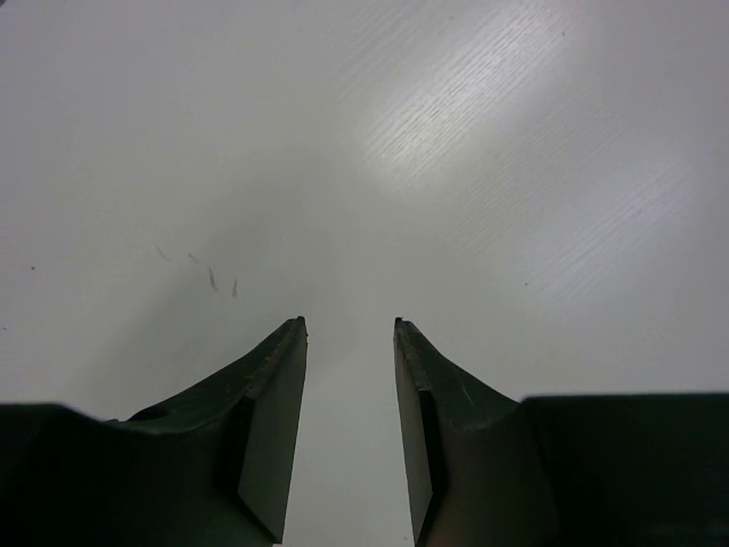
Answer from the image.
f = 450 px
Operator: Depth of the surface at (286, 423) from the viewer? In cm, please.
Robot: 11.6
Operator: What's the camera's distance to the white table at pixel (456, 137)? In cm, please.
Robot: 31.3
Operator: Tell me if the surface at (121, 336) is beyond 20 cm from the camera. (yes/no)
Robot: Yes.
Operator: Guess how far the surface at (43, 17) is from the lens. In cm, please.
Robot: 28.3
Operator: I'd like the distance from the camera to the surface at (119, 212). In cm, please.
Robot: 31.2
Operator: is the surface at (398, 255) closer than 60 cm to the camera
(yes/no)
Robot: Yes.
